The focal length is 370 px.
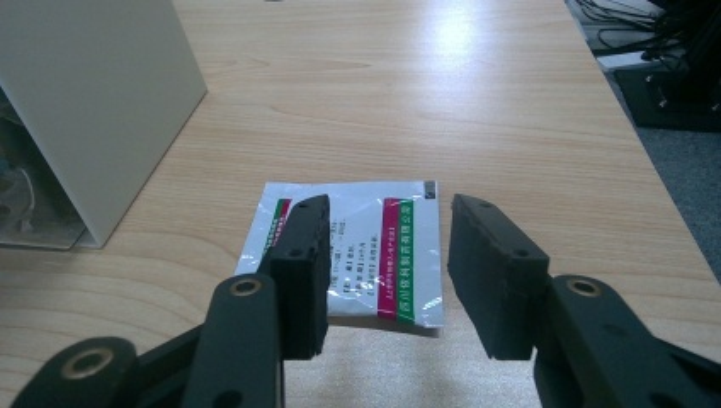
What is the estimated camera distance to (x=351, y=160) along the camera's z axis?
0.196 meters

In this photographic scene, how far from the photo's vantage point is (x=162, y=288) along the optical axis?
0.509ft

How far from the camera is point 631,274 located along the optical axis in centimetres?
15.0

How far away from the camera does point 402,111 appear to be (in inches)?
8.70

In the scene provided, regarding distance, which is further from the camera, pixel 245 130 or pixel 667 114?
pixel 667 114

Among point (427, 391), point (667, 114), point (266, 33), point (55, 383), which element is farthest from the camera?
point (667, 114)

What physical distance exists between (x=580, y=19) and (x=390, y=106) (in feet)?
5.704

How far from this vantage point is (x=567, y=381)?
0.065 meters

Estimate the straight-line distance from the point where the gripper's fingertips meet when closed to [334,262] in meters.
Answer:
0.046

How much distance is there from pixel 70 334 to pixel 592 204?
9.07 inches

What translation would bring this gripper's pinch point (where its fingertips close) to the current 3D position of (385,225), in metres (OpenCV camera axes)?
(0.002, 0.001, 0.050)

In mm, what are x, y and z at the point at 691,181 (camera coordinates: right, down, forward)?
(897, -64, 988)

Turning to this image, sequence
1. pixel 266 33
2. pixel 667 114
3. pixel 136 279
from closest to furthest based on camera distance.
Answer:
pixel 136 279, pixel 266 33, pixel 667 114

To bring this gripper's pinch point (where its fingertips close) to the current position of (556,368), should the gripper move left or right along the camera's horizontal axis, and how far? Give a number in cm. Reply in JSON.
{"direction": "right", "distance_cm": 2.8}

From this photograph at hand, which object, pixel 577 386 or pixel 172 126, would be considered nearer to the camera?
pixel 577 386

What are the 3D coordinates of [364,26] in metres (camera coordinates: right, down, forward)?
(0.005, -0.142, 0.293)

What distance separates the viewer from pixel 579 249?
0.521 ft

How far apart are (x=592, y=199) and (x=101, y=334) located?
0.220m

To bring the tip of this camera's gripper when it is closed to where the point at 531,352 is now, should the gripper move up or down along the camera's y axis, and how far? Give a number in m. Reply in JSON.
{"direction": "down", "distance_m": 0.023}

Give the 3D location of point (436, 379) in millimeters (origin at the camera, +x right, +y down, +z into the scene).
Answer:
(27, 61, 129)

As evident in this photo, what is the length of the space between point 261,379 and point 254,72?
0.813 feet

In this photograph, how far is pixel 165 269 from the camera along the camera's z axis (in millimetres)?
160

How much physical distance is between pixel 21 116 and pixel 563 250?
0.216 m

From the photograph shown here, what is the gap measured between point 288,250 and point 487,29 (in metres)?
0.273

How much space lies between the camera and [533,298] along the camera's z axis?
7.3cm

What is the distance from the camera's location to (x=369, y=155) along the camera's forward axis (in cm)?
19.8
